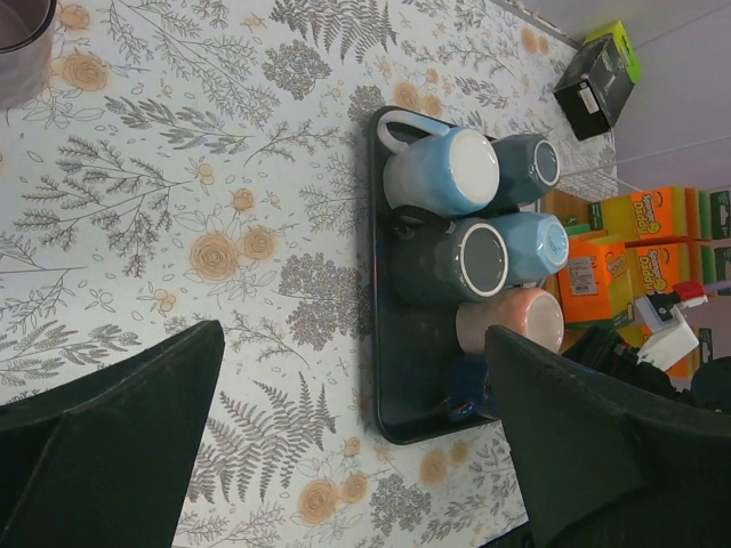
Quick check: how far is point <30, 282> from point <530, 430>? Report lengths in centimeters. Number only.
31.8

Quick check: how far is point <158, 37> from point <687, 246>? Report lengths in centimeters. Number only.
67.8

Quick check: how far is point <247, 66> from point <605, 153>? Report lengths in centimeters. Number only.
65.4

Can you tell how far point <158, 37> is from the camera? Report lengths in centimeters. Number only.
35.0

